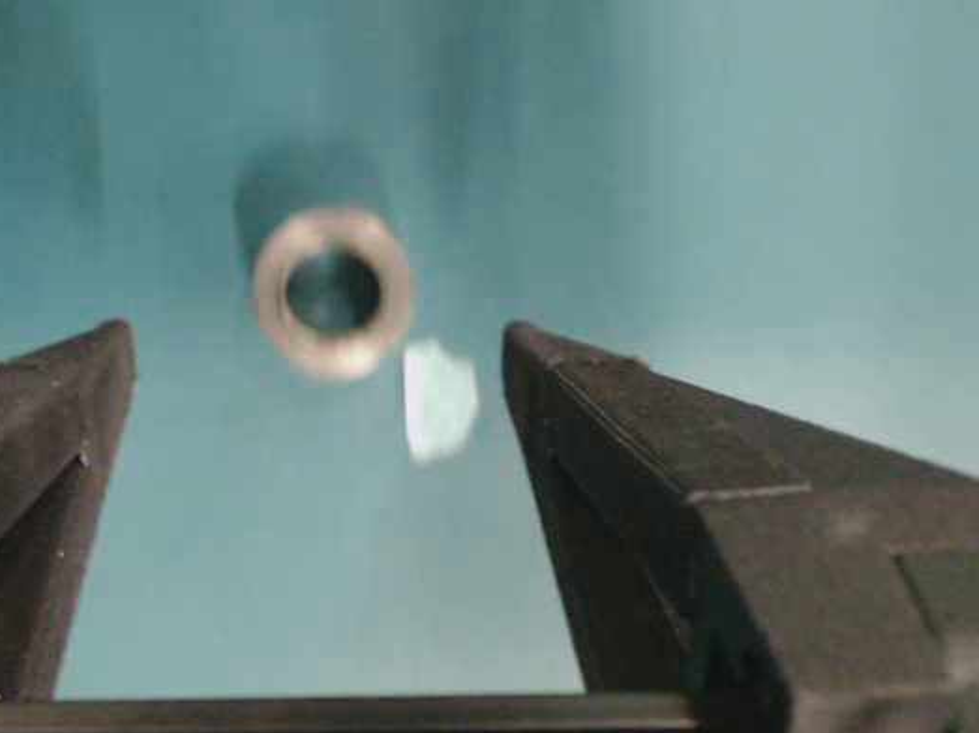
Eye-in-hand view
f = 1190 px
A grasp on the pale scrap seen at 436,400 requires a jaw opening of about 0.012 metres.
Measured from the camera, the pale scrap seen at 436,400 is 0.195 metres away.
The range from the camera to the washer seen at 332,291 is 0.185 metres.
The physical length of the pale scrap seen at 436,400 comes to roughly 0.019 metres.
